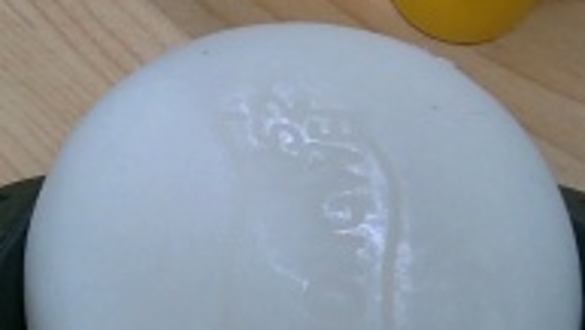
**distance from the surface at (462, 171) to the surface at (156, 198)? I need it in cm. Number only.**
3.4

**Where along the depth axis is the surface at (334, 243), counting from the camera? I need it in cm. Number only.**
7.1

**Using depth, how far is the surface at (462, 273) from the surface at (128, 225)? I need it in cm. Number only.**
3.6

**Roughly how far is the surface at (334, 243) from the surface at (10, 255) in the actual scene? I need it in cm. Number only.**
3.8

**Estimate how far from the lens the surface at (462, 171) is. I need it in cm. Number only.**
7.6

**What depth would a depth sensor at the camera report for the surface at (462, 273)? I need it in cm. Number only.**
7.1

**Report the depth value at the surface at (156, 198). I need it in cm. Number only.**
7.2

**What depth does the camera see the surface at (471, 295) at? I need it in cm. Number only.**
7.0

